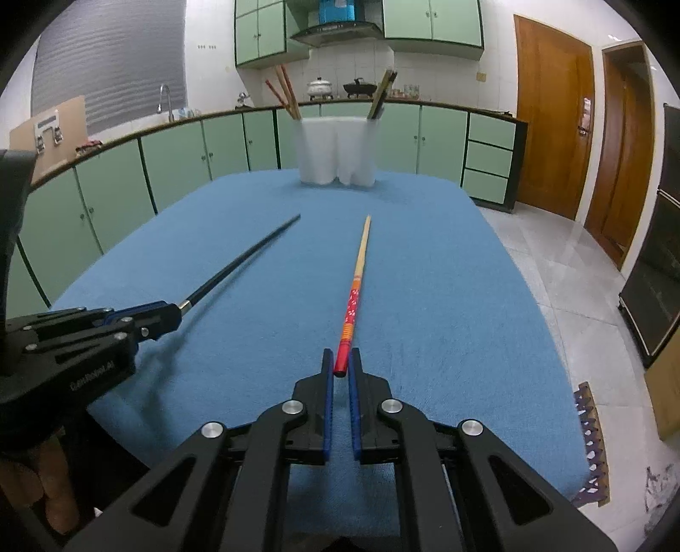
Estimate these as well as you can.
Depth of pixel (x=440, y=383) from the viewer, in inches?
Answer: 5.4 in
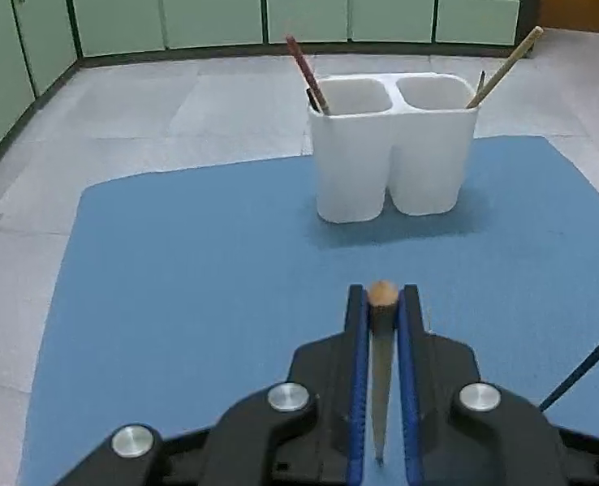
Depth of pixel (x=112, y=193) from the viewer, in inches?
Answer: 21.1 in
